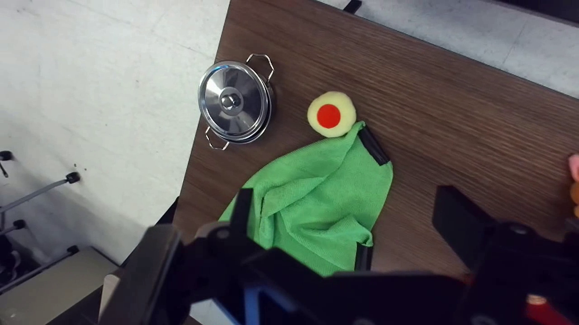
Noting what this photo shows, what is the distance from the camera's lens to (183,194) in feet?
1.782

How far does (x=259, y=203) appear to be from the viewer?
18.51 inches

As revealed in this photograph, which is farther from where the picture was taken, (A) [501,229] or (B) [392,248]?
(B) [392,248]

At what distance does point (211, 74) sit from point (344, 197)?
0.784 ft

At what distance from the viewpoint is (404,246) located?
1.388ft

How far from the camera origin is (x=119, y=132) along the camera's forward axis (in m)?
1.615

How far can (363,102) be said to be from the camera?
1.298 ft

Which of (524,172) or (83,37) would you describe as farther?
(83,37)

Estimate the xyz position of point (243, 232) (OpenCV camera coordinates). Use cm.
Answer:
(-1.7, 2.5, 11.9)

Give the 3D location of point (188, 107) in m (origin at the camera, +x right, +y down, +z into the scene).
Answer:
(-0.432, -0.240, 1.414)

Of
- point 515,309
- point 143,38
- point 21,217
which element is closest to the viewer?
point 515,309

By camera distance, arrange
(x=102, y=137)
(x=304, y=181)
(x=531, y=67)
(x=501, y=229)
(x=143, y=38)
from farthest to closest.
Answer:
1. (x=102, y=137)
2. (x=143, y=38)
3. (x=531, y=67)
4. (x=304, y=181)
5. (x=501, y=229)

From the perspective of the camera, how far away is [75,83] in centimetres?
163.2

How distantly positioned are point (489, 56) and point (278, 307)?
1.113 m

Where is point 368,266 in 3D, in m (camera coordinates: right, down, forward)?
(0.105, 0.137, 0.440)

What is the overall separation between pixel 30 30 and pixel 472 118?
6.768 feet

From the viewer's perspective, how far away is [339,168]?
42.4 centimetres

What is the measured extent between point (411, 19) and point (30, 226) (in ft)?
8.306

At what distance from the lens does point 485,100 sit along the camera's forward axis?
345 millimetres

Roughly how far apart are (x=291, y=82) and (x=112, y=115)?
1458 millimetres

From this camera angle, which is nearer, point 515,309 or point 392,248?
point 515,309

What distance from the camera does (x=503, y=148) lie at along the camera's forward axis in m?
0.352

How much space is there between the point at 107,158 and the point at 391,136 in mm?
1684
